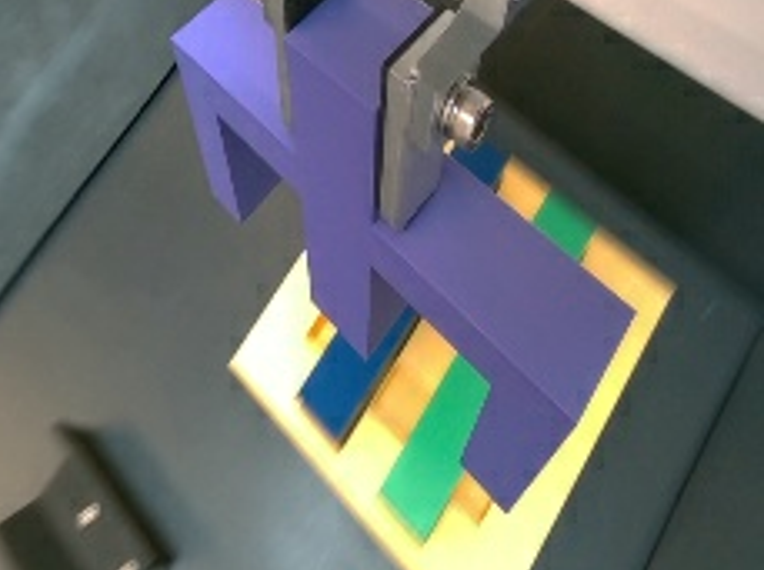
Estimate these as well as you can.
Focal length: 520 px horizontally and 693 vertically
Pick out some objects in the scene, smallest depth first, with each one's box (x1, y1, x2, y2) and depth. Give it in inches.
1. green strip: [380, 357, 490, 540]; 13.1 in
2. blue strip: [300, 310, 417, 443]; 14.1 in
3. green strip: [534, 193, 597, 260]; 14.4 in
4. blue strip: [454, 143, 510, 190]; 15.2 in

